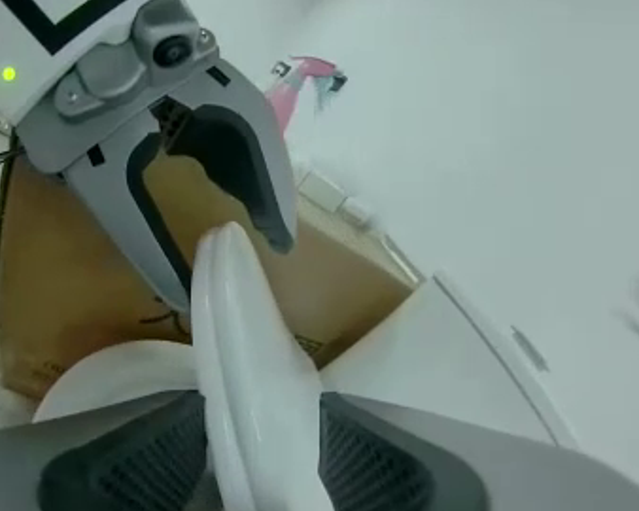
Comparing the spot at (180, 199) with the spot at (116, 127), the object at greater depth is the spot at (180, 199).
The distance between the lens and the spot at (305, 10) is 3016 millimetres.
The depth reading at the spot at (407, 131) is 1035 millimetres.
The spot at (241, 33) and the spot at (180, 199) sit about 3861 millimetres from each other.
